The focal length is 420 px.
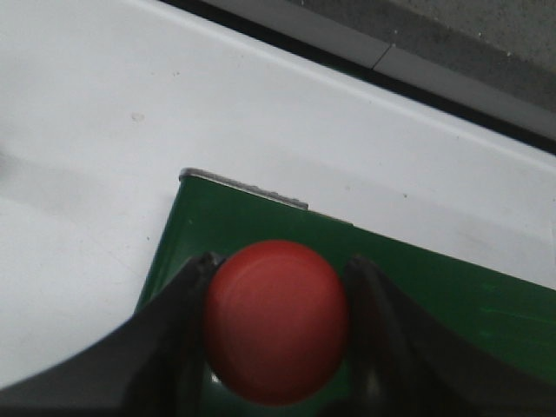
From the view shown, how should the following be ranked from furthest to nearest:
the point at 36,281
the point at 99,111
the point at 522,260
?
1. the point at 522,260
2. the point at 99,111
3. the point at 36,281

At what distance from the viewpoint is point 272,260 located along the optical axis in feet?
0.355

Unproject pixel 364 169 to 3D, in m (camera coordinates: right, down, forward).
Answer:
(0.075, -0.017, 0.371)

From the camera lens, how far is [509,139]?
0.438m

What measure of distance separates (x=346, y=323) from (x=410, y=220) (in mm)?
275

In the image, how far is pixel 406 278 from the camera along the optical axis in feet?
0.885

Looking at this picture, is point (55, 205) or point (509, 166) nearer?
point (55, 205)

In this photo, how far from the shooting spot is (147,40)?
1.164 feet

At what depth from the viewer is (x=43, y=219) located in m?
0.285

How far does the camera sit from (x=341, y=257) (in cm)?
26.1

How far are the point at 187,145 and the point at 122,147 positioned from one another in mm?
47

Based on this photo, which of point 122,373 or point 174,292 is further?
point 174,292

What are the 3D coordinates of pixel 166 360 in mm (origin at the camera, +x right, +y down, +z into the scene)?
(-21, 31, 78)

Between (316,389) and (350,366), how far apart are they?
1.3 centimetres

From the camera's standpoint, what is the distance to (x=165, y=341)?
0.078 meters

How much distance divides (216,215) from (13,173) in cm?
15.1

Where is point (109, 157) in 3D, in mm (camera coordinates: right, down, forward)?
(-123, -23, 311)

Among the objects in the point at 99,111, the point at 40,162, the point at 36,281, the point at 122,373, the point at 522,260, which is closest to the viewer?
the point at 122,373

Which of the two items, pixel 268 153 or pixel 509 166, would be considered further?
pixel 509 166

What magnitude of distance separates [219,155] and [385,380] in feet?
0.875

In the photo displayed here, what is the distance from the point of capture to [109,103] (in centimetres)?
32.6

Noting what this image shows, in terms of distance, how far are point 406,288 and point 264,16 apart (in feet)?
0.842

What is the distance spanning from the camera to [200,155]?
0.331 metres
